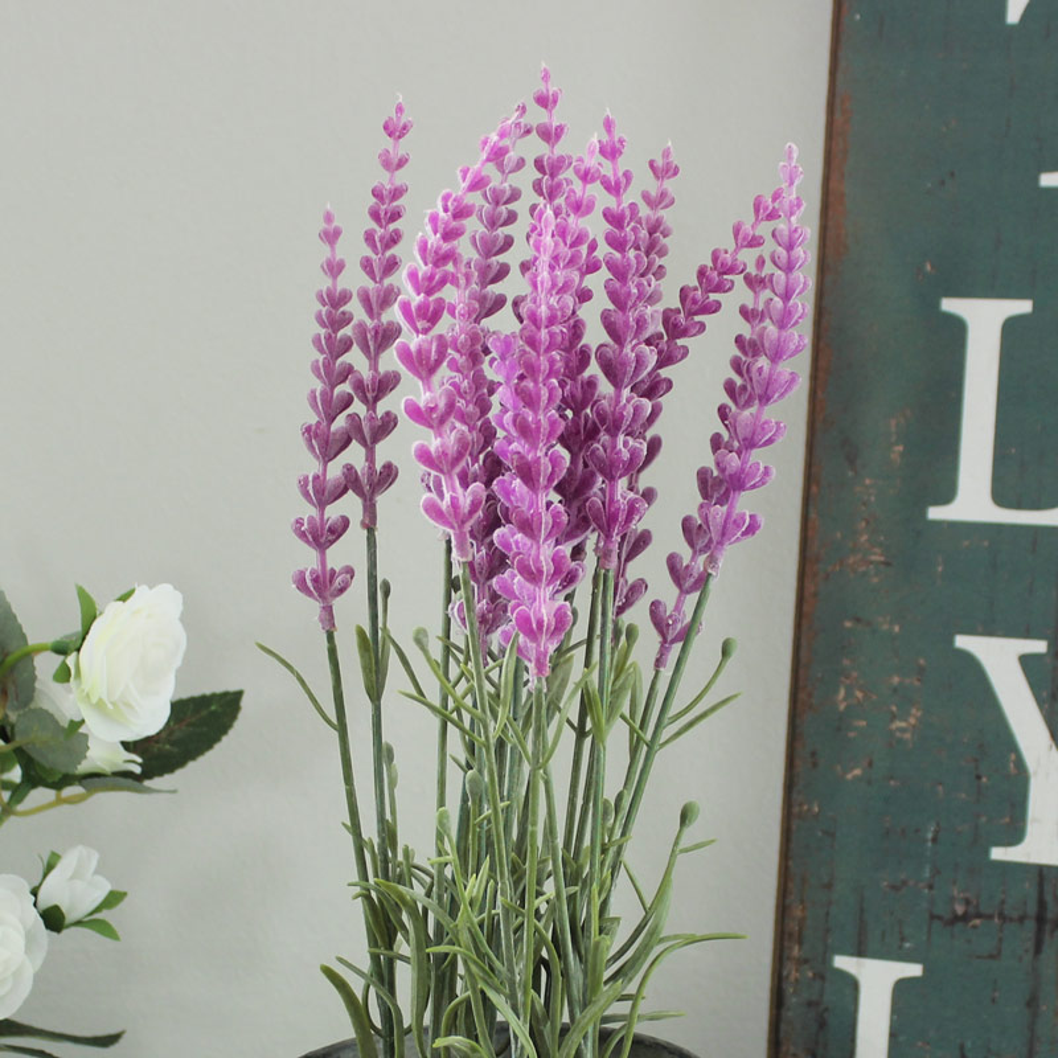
[request] What depth does the camera see the white rose at (130, 664) at in inches?
[reply] approximately 15.9 inches
[request] What depth does the camera see the spot at pixel (415, 566) at in inches?
[reply] approximately 19.1 inches
[request] What depth does the camera see the green stem at (442, 800) at in inches?
[reply] approximately 15.1 inches
[request] What depth does the camera see the green rose leaf at (188, 732) at in inches?
[reply] approximately 17.5 inches
[request] What depth does the camera see the spot at pixel (151, 823) at in inches?
[reply] approximately 19.8 inches
[request] What depth does the camera see the spot at pixel (976, 544) at in inches?
[reply] approximately 17.2 inches
